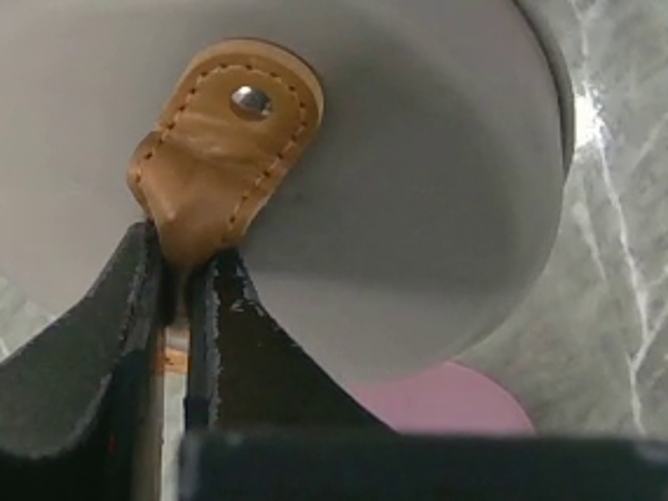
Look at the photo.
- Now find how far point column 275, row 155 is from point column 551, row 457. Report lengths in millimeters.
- around 93 mm
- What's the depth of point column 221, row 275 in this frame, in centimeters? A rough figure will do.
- around 12 cm
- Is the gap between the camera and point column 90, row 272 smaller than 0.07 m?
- no
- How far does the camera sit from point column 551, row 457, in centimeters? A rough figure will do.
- around 4 cm
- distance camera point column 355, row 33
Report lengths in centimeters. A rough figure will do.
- around 12 cm
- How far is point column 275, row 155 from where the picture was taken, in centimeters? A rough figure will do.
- around 13 cm
